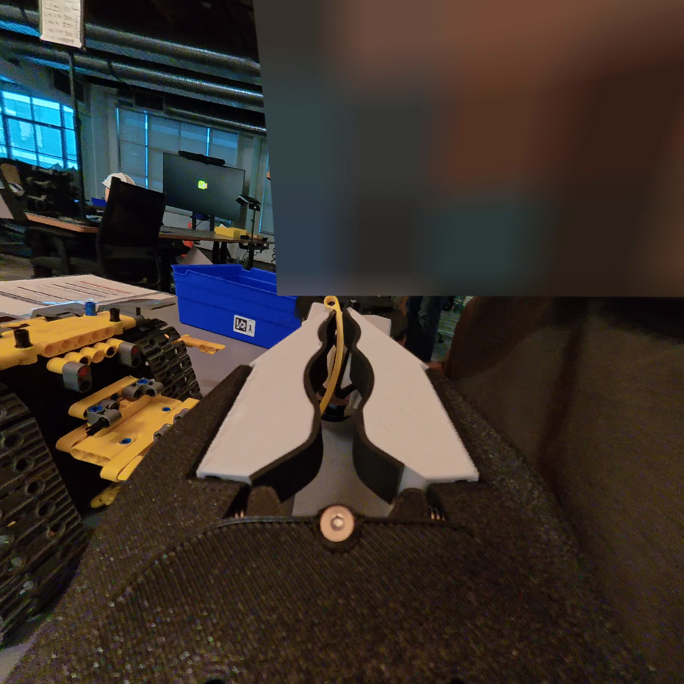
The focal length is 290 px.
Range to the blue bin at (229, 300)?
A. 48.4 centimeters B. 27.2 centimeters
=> A
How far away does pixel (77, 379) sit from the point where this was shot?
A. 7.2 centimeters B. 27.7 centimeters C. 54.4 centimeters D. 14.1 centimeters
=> D
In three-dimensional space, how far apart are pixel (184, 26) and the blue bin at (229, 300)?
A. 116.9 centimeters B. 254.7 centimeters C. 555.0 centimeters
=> C
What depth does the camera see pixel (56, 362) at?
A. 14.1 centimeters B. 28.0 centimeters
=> A
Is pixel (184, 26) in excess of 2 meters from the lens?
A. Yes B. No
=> A
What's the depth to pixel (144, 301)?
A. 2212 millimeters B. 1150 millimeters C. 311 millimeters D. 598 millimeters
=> D
